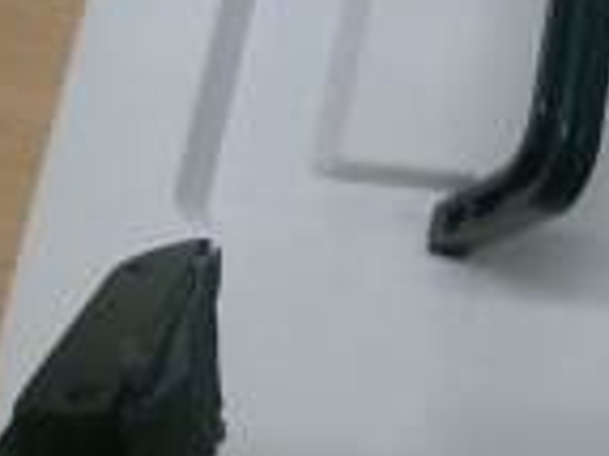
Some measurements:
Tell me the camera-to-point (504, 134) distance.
Approximately 17.1 centimetres
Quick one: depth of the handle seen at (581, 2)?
Approximately 12.9 centimetres
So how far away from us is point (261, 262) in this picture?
Approximately 17.8 centimetres
